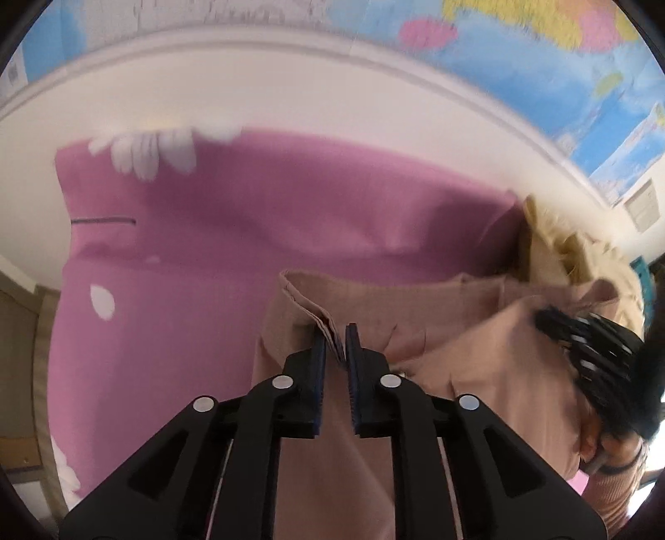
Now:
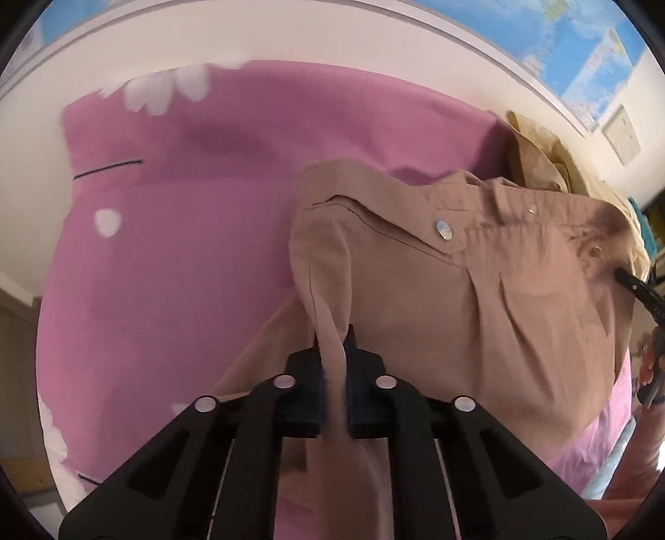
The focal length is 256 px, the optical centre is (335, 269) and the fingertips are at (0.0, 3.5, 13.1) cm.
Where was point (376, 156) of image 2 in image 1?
[376, 241]
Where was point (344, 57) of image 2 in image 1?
[352, 129]
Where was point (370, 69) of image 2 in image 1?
[381, 143]
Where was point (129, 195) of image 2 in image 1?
[121, 276]
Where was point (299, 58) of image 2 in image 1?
[299, 128]
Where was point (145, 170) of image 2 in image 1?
[138, 235]
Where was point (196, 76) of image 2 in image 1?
[183, 147]
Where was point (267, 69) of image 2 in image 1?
[260, 145]
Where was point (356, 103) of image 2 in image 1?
[359, 187]
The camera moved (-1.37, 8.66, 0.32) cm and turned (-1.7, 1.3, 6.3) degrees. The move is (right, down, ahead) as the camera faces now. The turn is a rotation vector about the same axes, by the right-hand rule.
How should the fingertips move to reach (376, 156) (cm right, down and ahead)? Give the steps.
In image 1: (376, 241)
Lens distortion: too large to triangulate
Estimated depth ≈ 26.9 cm
Right of the camera ≈ 4.7 cm
Down from the camera ≈ -13.0 cm
Offset = (right, down, depth) − fingertips = (4.7, -13.0, 26.9) − (0.0, 3.5, 13.1) = (4.7, -16.5, 13.8) cm
Is that point where the fingertips would close? no
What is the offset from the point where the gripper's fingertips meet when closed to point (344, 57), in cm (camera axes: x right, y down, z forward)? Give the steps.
In image 1: (352, 129)
Lens distortion: too large to triangulate
Estimated depth ≈ 19.7 cm
Right of the camera ≈ 0.9 cm
Down from the camera ≈ -22.0 cm
Offset = (right, down, depth) − fingertips = (0.9, -22.0, 19.7) − (0.0, 3.5, 13.1) = (0.9, -25.5, 6.6) cm
Is that point where the fingertips would close? no
